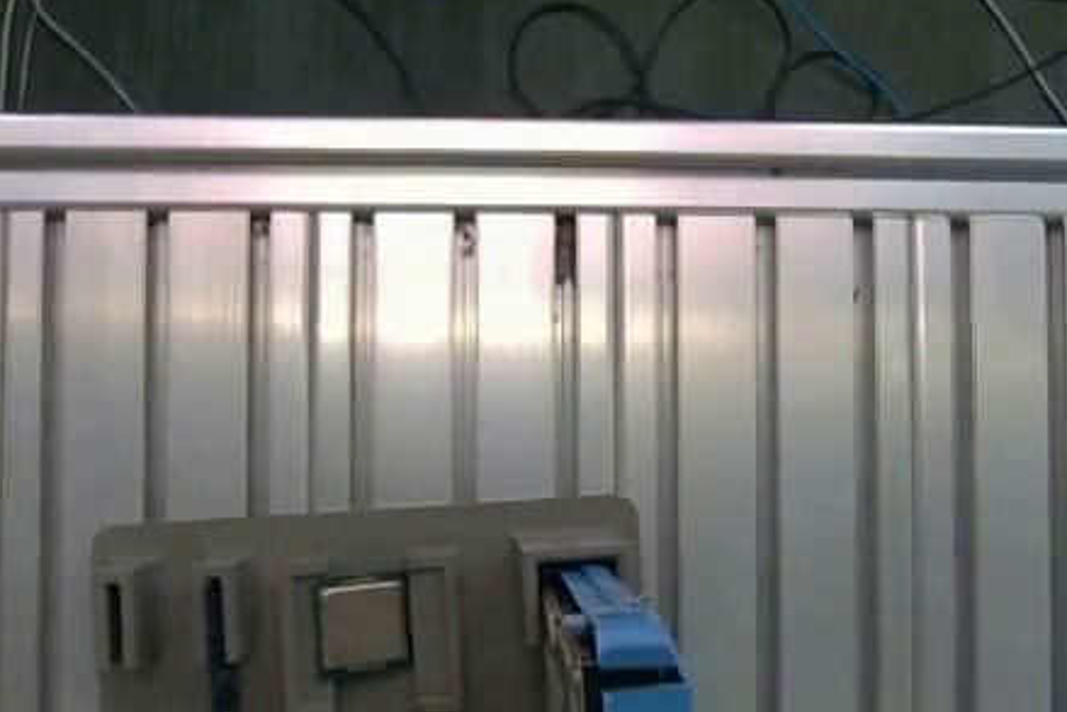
1. Is the width of the small square chip at (x=358, y=618) under 20mm?
no
2. Which way must the small square chip at (x=358, y=618) move to be centred horizontally in the photo, right or left?
right
